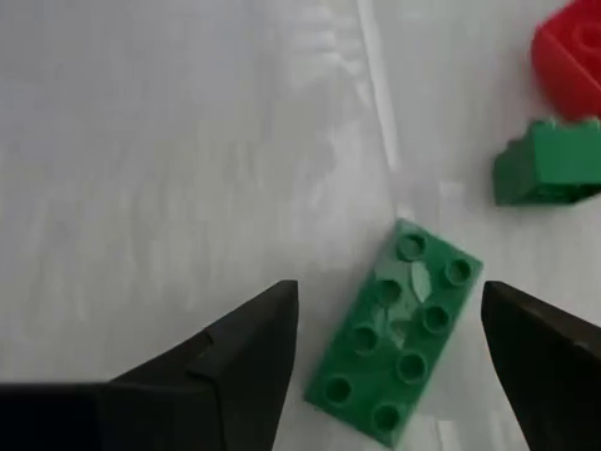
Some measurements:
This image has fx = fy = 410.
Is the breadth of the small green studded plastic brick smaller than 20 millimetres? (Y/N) N
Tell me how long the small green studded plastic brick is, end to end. 64 millimetres
